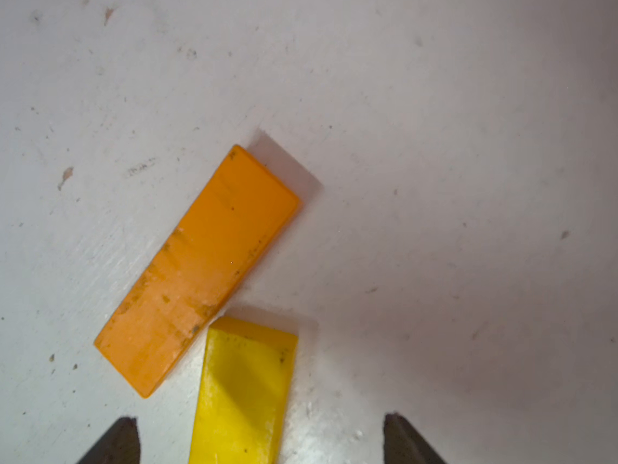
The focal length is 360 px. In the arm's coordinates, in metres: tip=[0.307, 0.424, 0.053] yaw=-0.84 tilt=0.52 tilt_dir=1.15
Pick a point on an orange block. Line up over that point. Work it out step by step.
Orange block: pixel (198, 271)
Spot straight below the gripper: (288, 396)
Offset right in the picture ≈ -0.031 m
Offset up in the picture ≈ 0.037 m
Picture right, in the arm's axes = (cos(yaw), sin(yaw)) = (cos(-0.84), sin(-0.84)) = (0.667, -0.745)
Picture up, in the arm's axes = (-sin(yaw), cos(yaw)) = (0.745, 0.667)
Move = offset right × picture right + offset up × picture up = -0.031 × (0.667, -0.745) + 0.037 × (0.745, 0.667) = (0.007, 0.048) m
Goal = tip + move = (0.307, 0.424) + (0.007, 0.048) = (0.314, 0.472) m
Length of the move = √(0.007² + 0.048²) = 0.049 m
Lined up to begin with (within 0.02 m)? 0.049 ≥ 0.02, so no
